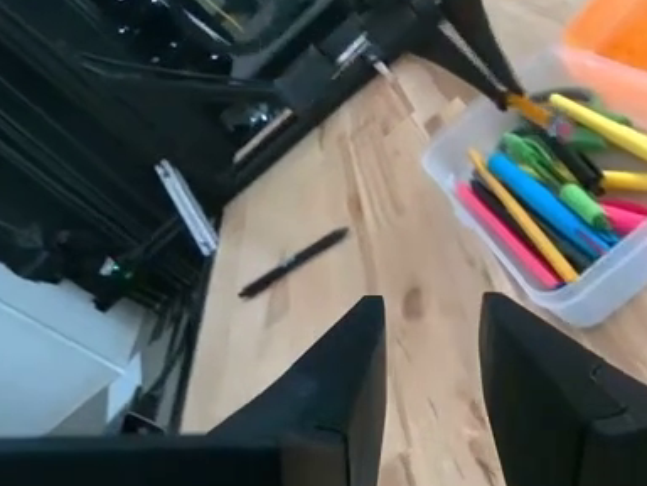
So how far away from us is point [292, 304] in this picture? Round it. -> It's roughly 49 centimeters from the lens.
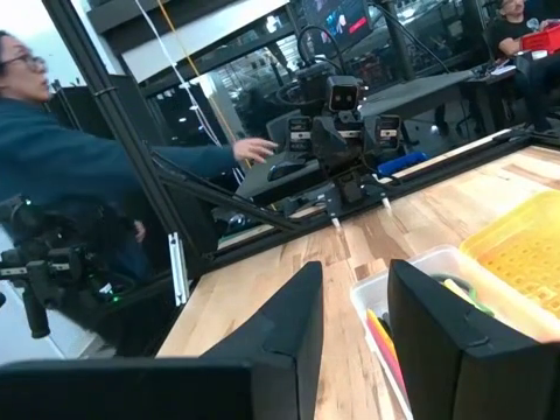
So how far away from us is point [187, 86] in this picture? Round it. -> It's roughly 390 centimeters from the lens.
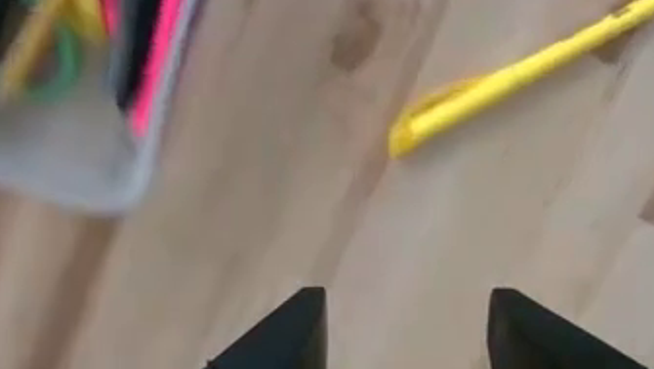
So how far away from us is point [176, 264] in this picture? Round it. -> It's roughly 30 centimeters from the lens.
